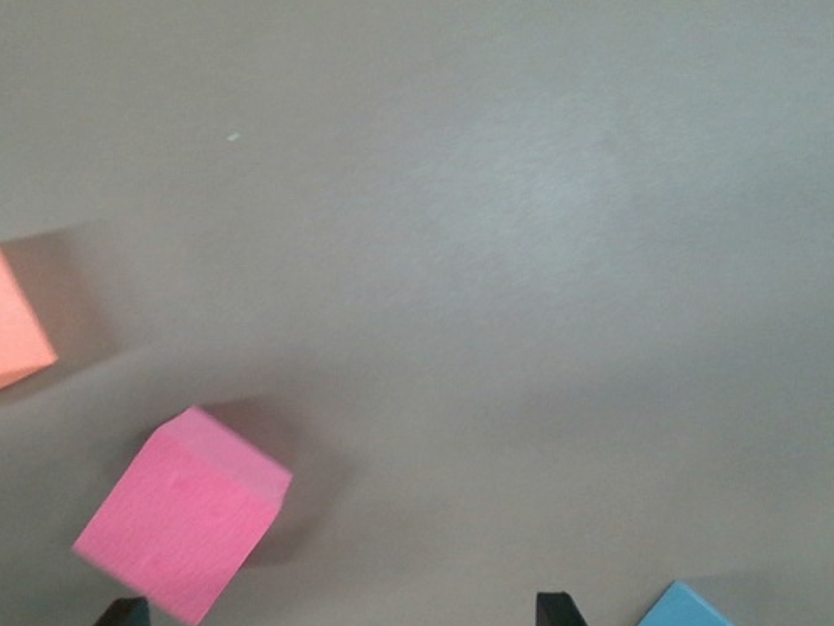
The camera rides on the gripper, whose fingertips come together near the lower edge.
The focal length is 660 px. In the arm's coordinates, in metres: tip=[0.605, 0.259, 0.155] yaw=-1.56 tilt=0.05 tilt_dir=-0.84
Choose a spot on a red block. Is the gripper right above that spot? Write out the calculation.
Red block: pixel (183, 513)
Where the gripper would land: (350, 462)
Offset right in the image ≈ -0.066 m
Offset up in the image ≈ -0.005 m
Image right, in the arm's axes = (cos(yaw), sin(yaw)) = (cos(-1.56), sin(-1.56)) = (0.011, -1.000)
Image up, in the arm's axes = (-sin(yaw), cos(yaw)) = (1.000, 0.011)
Move = offset right × image right + offset up × image up = -0.066 × (0.011, -1.000) + (-0.005) × (1.000, 0.011) = (-0.006, 0.066) m
Target = tip + move = (0.605, 0.259) + (-0.006, 0.066) = (0.599, 0.325) m
Length of the move = √((-0.006)² + 0.066²) = 0.066 m
Lined up (within 0.02 m)? 0.066 ≥ 0.02, so no
